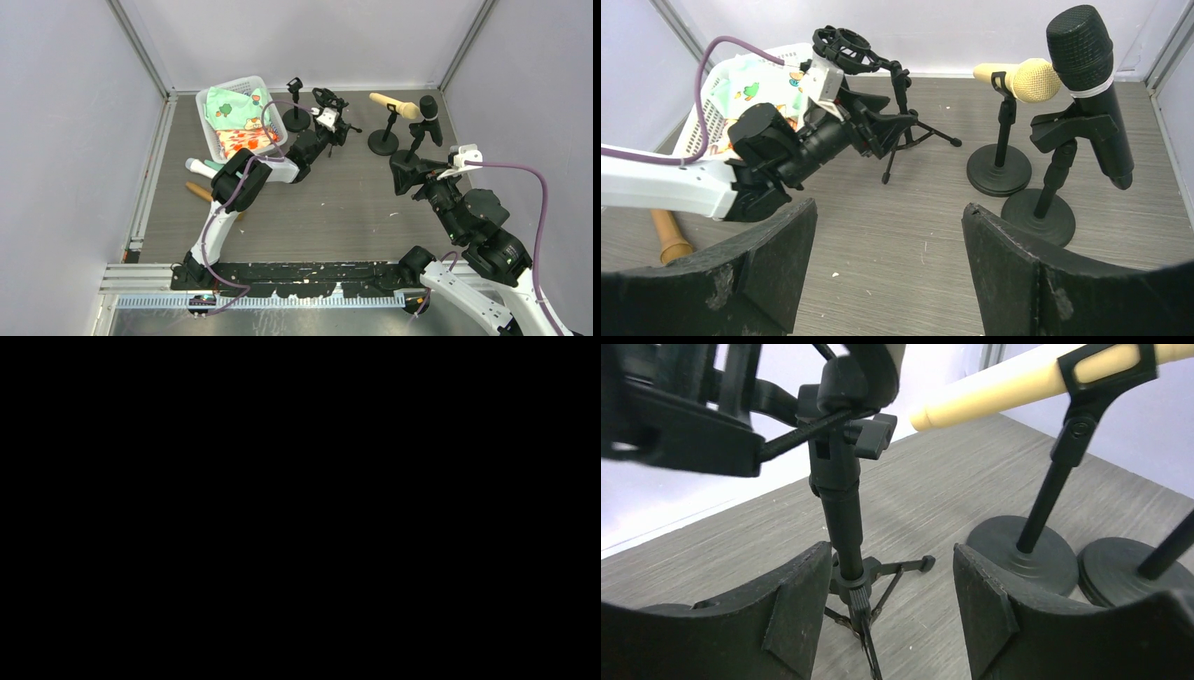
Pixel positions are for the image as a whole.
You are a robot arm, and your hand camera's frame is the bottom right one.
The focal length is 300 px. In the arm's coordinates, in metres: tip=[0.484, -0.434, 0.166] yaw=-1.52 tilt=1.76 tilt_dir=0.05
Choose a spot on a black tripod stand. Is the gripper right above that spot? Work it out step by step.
Black tripod stand: at (842, 505)
Going straight down, the gripper lands at: (892, 549)
Error right in the image ≈ -0.024 m
Error up in the image ≈ 0.012 m
Image right, in the arm's axes = (cos(yaw), sin(yaw)) = (cos(-1.52), sin(-1.52)) = (0.051, -0.999)
Image up, in the arm's axes = (-sin(yaw), cos(yaw)) = (0.999, 0.051)
Move = error right · image right + error up · image up = -0.024 · (0.051, -0.999) + 0.012 · (0.999, 0.051) = (0.011, 0.025) m
New position = tip + move = (0.484, -0.434) + (0.011, 0.025) = (0.495, -0.409) m
Length of the move = √(0.011² + 0.025²) = 0.027 m
Lined up (within 0.02 m)? 0.027 ≥ 0.02, so no
